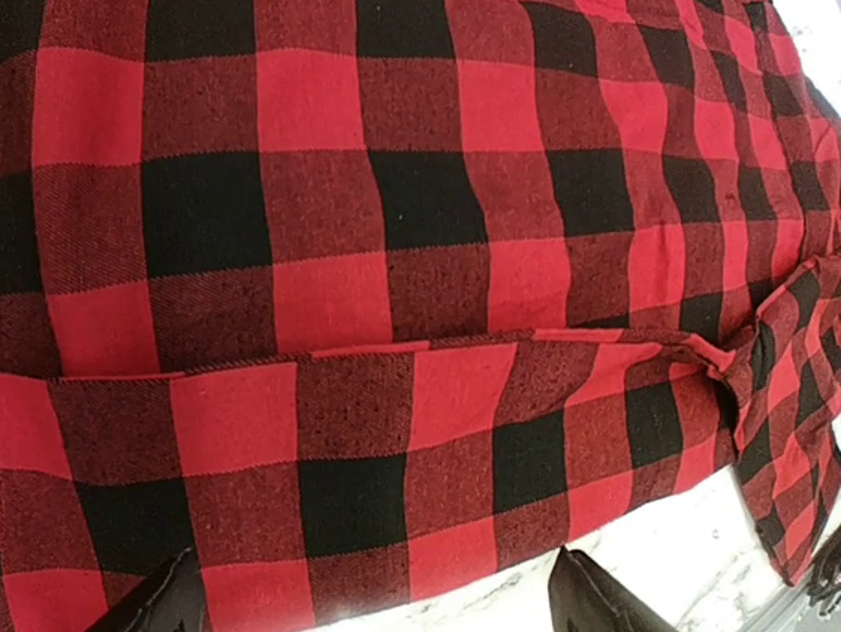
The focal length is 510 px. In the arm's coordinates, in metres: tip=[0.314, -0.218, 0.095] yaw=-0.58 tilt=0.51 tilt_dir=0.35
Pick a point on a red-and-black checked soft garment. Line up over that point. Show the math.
Red-and-black checked soft garment: pixel (350, 274)
Going straight down, the gripper lands at: (305, 474)
Error right in the image ≈ 0.018 m
Error up in the image ≈ 0.067 m
Image right, in the arm's axes = (cos(yaw), sin(yaw)) = (cos(-0.58), sin(-0.58)) = (0.836, -0.548)
Image up, in the arm's axes = (-sin(yaw), cos(yaw)) = (0.548, 0.836)
Move = error right × image right + error up × image up = 0.018 × (0.836, -0.548) + 0.067 × (0.548, 0.836) = (0.052, 0.046) m
New position = tip + move = (0.314, -0.218) + (0.052, 0.046) = (0.366, -0.172) m
Distance to move = √(0.052² + 0.046²) = 0.069 m
Lined up already (within 0.02 m)? 0.069 ≥ 0.02, so no
